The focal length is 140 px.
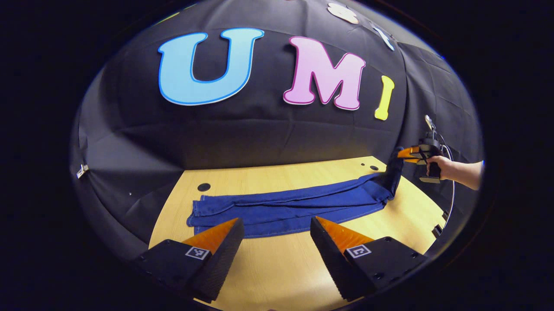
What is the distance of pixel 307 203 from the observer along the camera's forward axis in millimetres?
442

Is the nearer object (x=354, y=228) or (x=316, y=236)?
(x=316, y=236)

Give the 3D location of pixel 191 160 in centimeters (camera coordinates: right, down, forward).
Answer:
(-37.1, 0.9, 52.2)

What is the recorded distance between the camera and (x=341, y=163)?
2.309ft

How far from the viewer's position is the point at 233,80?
1.093 ft

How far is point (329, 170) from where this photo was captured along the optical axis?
2.069ft

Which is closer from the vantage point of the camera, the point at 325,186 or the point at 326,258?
the point at 326,258

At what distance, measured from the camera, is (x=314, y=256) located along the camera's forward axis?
261 millimetres

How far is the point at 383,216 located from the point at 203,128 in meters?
0.747

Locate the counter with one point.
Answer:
[277, 268]

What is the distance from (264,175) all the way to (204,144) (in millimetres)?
291

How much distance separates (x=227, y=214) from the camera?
0.387m

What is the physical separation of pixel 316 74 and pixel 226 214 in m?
0.593

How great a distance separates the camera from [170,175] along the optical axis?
52.9 cm

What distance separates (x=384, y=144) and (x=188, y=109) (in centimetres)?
105.8

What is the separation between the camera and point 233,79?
12.95 inches

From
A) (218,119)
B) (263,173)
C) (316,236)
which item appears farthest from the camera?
(263,173)

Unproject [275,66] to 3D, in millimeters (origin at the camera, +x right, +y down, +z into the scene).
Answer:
(-4, -316, 332)
